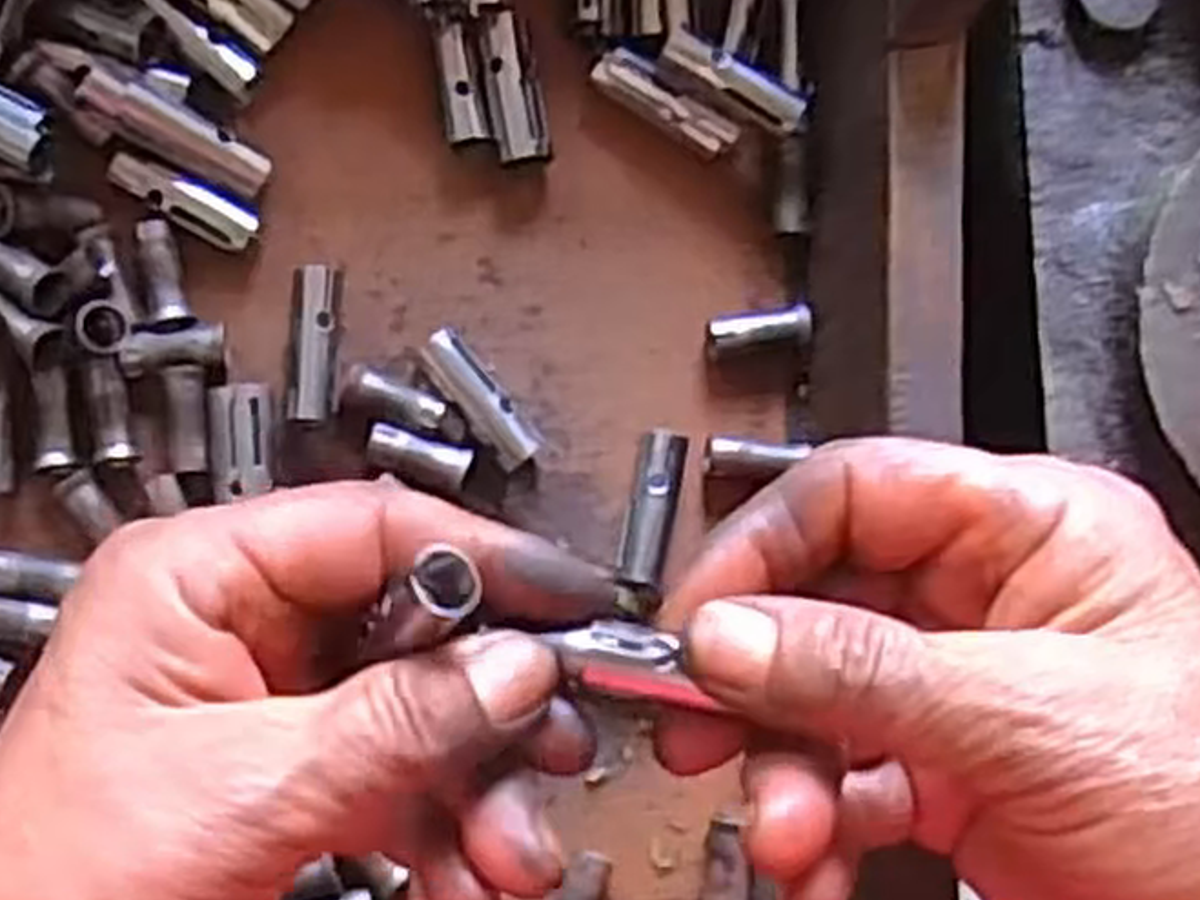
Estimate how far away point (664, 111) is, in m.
0.346
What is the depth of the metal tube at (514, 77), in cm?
34.5
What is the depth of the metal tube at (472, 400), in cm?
33.9
